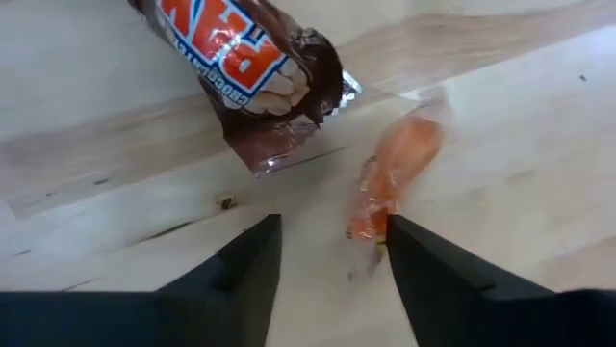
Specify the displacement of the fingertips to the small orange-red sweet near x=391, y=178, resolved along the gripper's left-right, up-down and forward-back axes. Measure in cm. The fingertips need to go 1.8 centimeters right, 1.7 centimeters up and 0.6 centimeters forward.
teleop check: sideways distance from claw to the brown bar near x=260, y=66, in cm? 2.1 centimeters left or so.
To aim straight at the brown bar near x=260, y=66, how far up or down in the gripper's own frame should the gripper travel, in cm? That's 5.4 centimeters up, gripper frame.
